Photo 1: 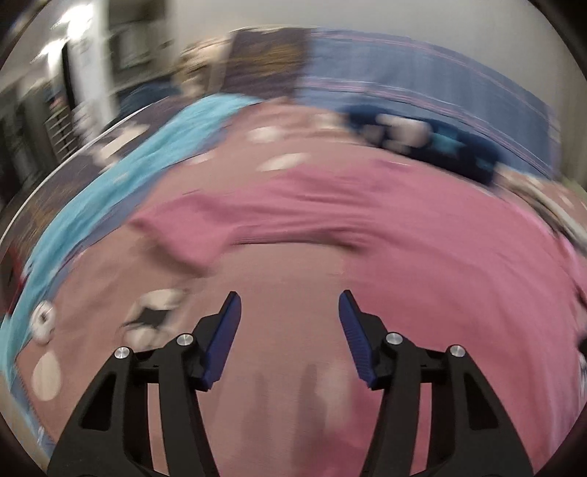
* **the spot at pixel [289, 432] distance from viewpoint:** 4.1 inches
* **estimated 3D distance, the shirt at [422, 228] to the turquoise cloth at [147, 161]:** 19.3 inches
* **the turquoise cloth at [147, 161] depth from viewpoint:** 14.7 inches
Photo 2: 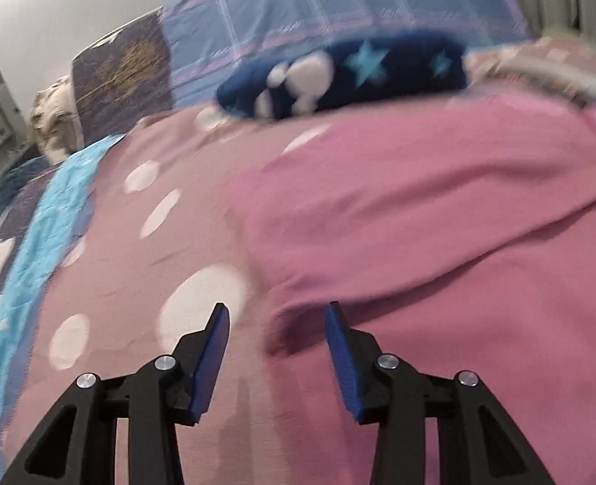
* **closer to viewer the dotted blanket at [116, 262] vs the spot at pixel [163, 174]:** the dotted blanket at [116, 262]
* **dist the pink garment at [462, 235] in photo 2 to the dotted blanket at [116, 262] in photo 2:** 13.0 inches
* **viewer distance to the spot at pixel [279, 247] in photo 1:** 8.6 inches
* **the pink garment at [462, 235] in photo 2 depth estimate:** 5.9 inches
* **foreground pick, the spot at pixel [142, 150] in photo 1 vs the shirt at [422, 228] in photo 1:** the shirt at [422, 228] in photo 1
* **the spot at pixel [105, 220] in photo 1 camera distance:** 10.4 inches
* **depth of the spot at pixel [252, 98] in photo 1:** 23.6 inches
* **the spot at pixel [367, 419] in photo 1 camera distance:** 4.1 inches
